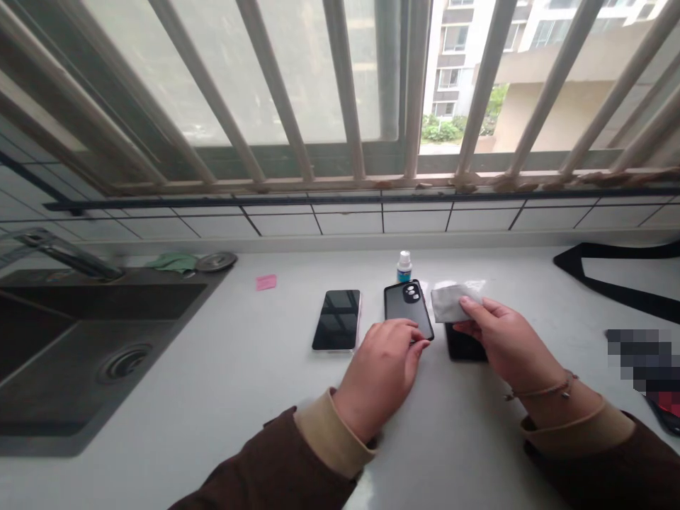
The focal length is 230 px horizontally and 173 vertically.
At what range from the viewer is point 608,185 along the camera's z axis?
35.0 cm

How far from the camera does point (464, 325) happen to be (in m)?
0.328

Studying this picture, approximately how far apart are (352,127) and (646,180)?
566 millimetres

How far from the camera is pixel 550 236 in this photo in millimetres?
460

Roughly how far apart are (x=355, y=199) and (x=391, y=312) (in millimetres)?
304

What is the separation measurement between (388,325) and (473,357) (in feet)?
0.532

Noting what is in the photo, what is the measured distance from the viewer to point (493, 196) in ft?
1.361

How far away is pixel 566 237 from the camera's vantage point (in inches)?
17.77

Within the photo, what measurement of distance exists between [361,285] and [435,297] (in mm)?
179

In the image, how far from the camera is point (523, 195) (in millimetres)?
401

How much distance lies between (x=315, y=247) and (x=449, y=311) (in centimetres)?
38.5

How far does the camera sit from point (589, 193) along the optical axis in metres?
0.371

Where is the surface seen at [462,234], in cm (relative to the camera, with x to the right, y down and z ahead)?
(29.5, -6.5, 50.4)

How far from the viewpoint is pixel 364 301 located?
44.2cm

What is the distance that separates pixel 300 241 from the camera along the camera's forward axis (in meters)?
0.591

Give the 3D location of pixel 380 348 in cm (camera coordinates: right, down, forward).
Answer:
(4.8, 14.6, 25.9)

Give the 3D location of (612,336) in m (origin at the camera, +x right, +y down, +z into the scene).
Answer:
(0.434, 0.176, 0.287)

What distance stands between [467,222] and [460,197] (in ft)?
0.307
